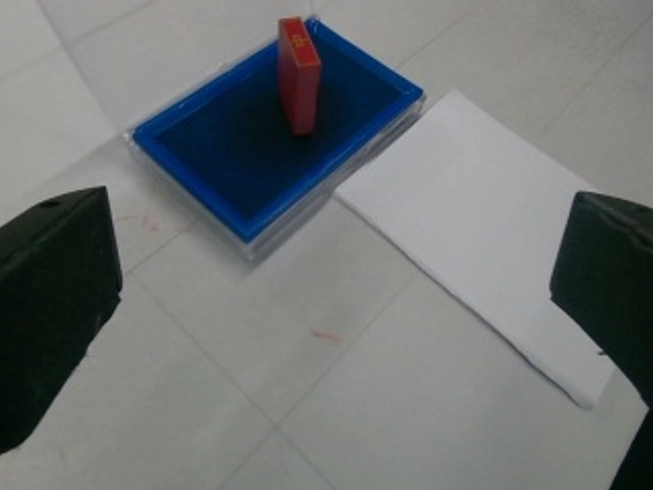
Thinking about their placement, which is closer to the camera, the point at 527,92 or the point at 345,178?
the point at 345,178

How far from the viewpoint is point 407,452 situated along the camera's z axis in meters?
0.169

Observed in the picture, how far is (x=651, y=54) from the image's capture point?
30.9 cm

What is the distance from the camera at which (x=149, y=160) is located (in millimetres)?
207

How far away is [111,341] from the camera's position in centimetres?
17.7

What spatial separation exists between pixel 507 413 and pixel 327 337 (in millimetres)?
78

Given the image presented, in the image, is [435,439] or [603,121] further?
[603,121]

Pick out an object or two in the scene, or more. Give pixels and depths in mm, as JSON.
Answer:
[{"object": "red stamp", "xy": [298, 72], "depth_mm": 184}]

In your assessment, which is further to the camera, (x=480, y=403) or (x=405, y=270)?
(x=405, y=270)

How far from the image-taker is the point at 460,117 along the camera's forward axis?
0.843 ft

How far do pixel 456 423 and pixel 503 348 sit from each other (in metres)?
0.040

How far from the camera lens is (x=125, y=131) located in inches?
8.96

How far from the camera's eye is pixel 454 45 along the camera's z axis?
0.289 m

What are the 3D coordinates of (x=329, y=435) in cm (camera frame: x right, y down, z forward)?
(0.1, 7.3, 16.9)

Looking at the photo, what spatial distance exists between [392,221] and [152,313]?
4.67 inches

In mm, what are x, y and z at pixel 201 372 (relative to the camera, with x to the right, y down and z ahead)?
(-51, 51, 176)

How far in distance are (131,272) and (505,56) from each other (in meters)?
0.262

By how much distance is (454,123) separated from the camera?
0.254 meters
